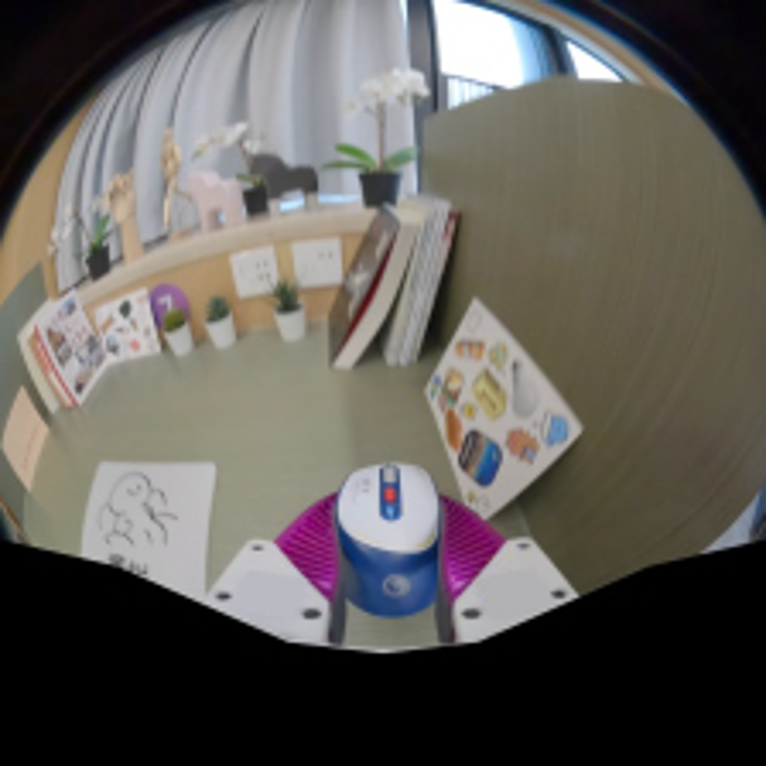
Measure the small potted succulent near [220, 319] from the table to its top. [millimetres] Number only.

88

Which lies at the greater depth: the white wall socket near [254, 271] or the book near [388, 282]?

white wall socket

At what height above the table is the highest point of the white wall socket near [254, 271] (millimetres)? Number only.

161

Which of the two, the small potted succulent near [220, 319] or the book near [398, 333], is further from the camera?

small potted succulent

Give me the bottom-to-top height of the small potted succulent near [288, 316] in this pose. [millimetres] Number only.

102

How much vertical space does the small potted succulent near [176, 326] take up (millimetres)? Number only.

83

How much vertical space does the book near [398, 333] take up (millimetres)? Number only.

240

